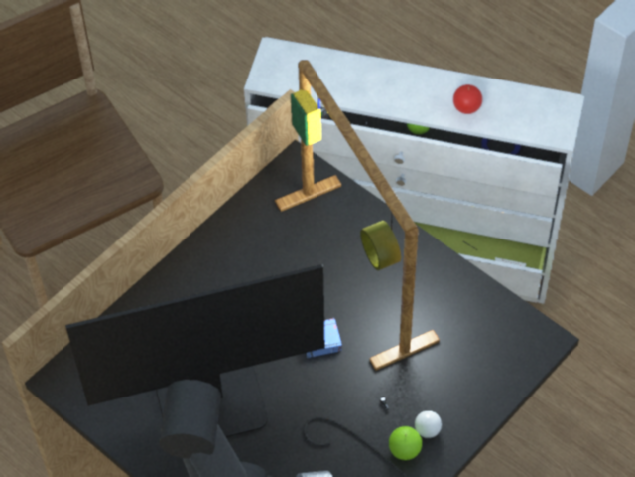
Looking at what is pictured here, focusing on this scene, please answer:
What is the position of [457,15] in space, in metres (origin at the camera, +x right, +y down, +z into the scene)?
(0.458, -0.727, 5.272)

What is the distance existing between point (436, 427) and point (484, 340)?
0.891 ft

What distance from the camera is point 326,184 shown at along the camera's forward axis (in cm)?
382.3

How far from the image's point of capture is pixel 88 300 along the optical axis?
11.703 ft

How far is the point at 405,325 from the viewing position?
3.462 metres

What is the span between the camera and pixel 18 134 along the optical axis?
14.581ft

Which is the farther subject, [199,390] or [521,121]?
[521,121]

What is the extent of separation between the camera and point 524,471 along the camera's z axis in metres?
4.359

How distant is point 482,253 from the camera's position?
14.963 ft

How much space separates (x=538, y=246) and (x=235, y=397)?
53.84 inches

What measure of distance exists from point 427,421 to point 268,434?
0.343 metres

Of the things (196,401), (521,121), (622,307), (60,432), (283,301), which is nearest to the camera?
(196,401)

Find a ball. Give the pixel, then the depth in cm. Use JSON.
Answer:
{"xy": [428, 424], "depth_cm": 341.8}

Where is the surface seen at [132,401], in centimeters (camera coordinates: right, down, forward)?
(-40.3, 35.6, 352.0)

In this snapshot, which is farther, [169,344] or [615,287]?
[615,287]

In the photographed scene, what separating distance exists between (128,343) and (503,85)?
4.663ft

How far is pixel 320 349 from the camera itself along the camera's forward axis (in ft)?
11.260

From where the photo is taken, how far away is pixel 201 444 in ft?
9.939
